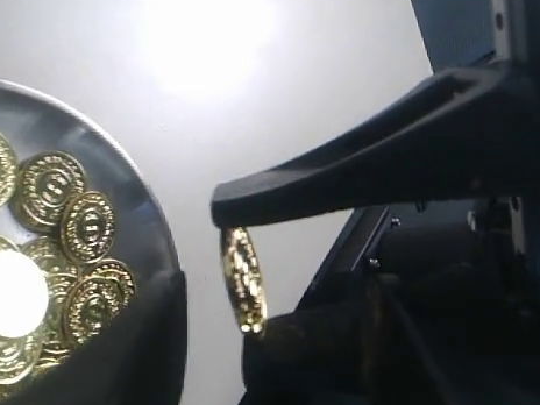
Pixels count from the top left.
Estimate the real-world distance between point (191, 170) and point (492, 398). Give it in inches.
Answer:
11.5 inches
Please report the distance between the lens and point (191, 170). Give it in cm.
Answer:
35.3 centimeters
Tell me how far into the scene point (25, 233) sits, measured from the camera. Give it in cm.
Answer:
25.4 centimeters
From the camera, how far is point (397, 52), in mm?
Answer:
725 millimeters
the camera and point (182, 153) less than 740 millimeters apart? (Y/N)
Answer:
Y
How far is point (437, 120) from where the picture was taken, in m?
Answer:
0.130 meters
